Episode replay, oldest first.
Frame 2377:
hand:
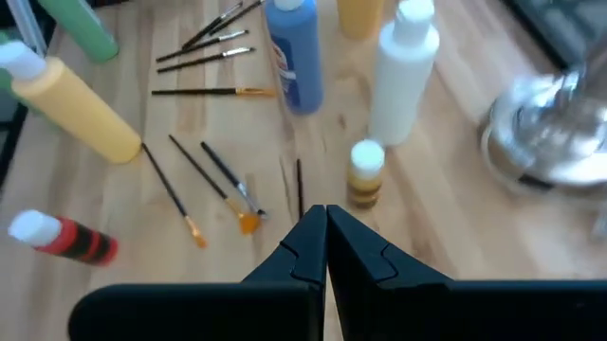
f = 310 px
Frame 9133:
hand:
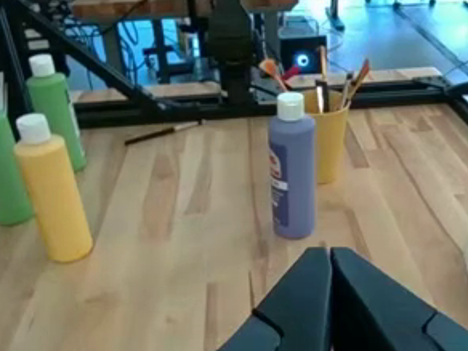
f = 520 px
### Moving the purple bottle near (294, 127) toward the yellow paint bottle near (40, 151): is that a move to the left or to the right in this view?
left

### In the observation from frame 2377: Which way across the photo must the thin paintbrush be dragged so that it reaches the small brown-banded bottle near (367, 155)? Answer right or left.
right

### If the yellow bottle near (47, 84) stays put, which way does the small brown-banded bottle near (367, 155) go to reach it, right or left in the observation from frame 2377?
left

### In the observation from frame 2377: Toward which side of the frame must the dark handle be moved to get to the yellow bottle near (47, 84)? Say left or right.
left

